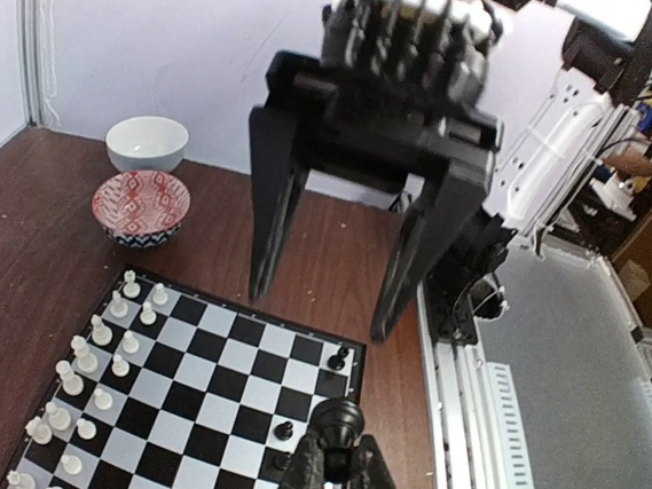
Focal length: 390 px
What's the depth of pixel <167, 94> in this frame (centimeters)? Its depth is about 57.9 centimeters.
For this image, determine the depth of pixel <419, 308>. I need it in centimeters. 49.2 centimeters or so.
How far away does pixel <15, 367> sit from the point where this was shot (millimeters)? Approximately 278 millimeters.
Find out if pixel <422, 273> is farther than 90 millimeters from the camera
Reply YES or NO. YES
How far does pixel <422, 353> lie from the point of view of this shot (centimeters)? It's roughly 44.5 centimeters from the lens.
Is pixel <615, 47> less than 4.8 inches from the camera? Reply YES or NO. NO
